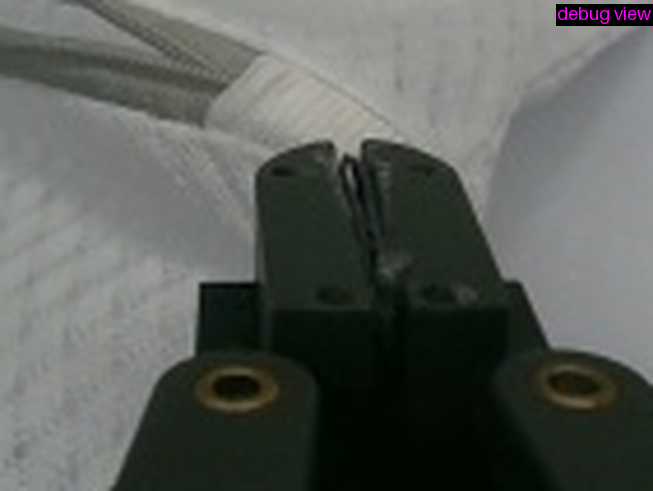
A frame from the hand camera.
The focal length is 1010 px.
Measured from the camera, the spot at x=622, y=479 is 64 millimeters away.
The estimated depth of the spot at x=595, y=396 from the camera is 73 millimeters.
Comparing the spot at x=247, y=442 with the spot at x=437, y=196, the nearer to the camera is the spot at x=247, y=442.
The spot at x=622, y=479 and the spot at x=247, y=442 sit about 24 millimeters from each other.
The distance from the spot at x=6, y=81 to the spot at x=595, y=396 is 148 millimeters.
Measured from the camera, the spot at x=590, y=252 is 182 millimeters away.
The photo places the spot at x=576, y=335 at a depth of 170 millimeters.
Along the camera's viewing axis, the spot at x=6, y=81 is 190 millimeters out.
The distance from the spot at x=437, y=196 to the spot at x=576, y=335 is 81 millimeters.
